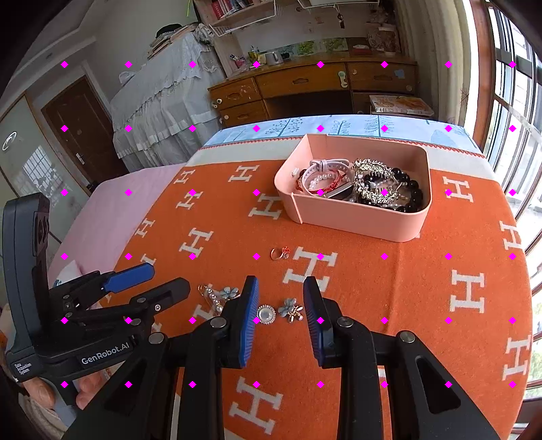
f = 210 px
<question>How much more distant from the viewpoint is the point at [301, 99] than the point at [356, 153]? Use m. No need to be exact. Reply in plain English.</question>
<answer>The point at [301, 99] is farther by 0.78 metres.</answer>
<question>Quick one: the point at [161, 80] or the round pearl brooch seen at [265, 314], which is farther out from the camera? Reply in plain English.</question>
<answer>The point at [161, 80] is the more distant one.</answer>
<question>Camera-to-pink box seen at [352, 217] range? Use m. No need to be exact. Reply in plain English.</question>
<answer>Estimated at 0.20 metres.</answer>
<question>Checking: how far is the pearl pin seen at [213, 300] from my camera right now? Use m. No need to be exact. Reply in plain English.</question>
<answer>Looks like 0.21 metres.</answer>
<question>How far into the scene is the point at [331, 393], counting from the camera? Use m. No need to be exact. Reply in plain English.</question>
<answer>I'd estimate 0.13 metres.</answer>
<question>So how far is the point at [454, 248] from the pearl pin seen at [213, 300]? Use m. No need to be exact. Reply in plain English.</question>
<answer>My estimate is 0.27 metres.</answer>
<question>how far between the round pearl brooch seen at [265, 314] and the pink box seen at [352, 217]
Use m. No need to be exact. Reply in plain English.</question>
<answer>It's about 0.13 metres.</answer>
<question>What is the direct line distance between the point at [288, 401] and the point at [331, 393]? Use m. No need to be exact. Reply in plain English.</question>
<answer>Somewhere around 0.04 metres.</answer>
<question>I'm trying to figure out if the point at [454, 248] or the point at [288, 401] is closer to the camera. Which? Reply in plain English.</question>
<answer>The point at [288, 401] is nearer the lens.</answer>
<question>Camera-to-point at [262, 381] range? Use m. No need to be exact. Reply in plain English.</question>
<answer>Close to 0.15 metres.</answer>
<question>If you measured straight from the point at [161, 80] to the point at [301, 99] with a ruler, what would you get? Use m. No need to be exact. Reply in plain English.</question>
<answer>About 1.05 metres.</answer>
